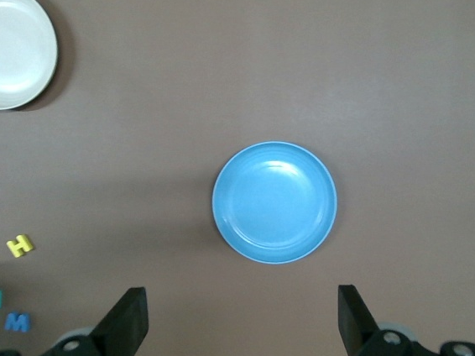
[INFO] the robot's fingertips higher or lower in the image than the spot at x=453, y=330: higher
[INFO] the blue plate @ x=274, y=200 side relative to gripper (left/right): right
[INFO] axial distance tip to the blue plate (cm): 37
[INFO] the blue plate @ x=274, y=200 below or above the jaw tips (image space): above
